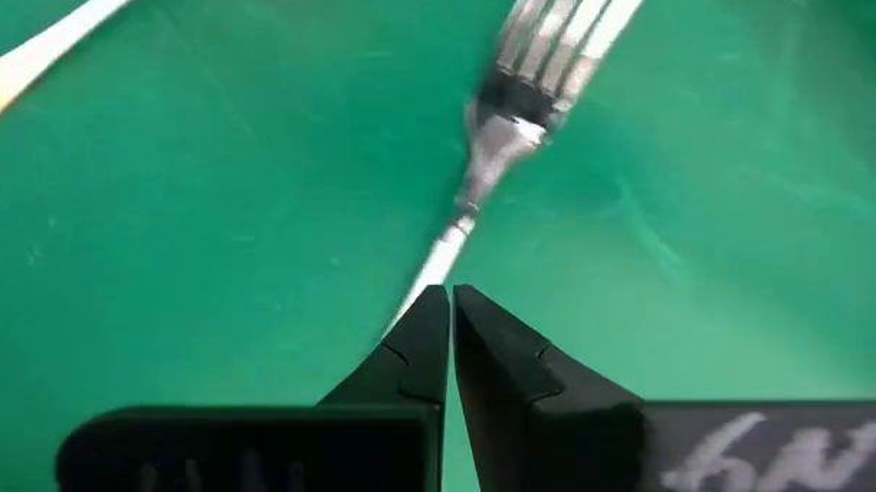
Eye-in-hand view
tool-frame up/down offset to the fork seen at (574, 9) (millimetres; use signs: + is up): 67
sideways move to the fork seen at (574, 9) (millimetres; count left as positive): -33
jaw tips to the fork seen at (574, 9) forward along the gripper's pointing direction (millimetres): 42
